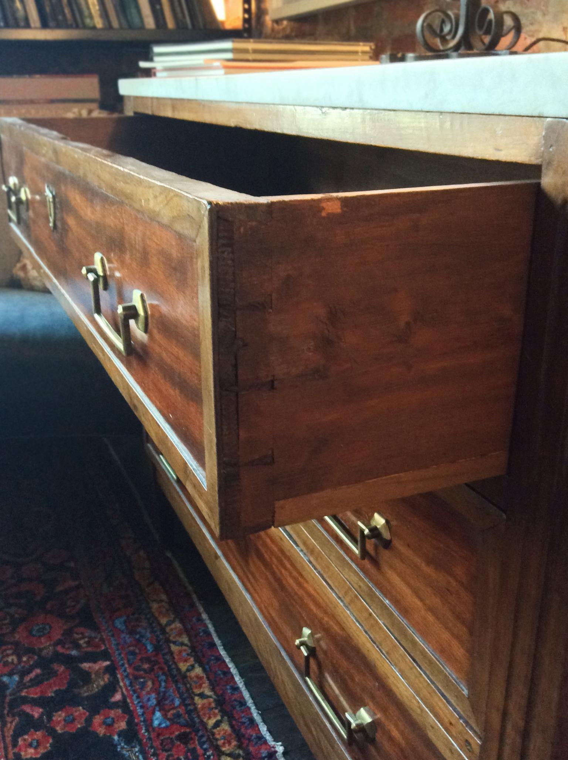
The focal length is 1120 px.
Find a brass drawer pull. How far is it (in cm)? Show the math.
Pixel: (349, 719)
Edge pixels: (296, 640), (367, 740)
Apparent size = √((367 − 296)² + (740 − 640)²) = 123 px
Actual size ≈ 9.0 cm
Depth = focal length × actual size ÷ apparent size = 1120 × 9.0 ÷ 123 = 82.0 cm
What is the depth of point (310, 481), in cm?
59.7
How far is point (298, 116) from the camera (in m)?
0.789
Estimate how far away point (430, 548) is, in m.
0.707
